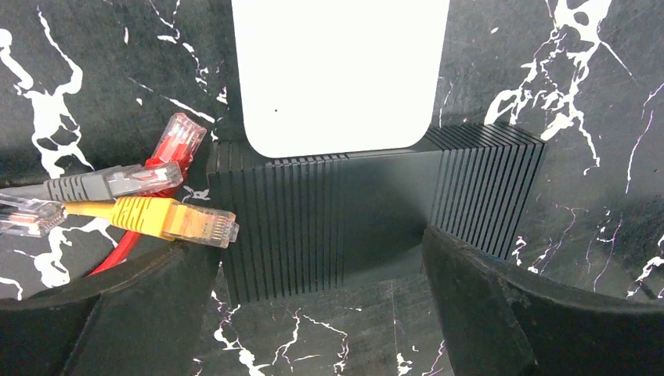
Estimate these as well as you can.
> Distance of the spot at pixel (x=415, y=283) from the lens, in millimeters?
roughly 205 mm
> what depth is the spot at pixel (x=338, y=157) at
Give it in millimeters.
roughly 126 mm
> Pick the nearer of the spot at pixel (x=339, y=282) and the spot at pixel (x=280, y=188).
the spot at pixel (x=280, y=188)
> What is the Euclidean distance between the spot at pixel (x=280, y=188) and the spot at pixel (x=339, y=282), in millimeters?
roughly 53 mm
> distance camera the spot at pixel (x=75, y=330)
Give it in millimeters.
roughly 63 mm
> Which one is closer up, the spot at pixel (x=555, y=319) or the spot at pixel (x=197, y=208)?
the spot at pixel (x=555, y=319)
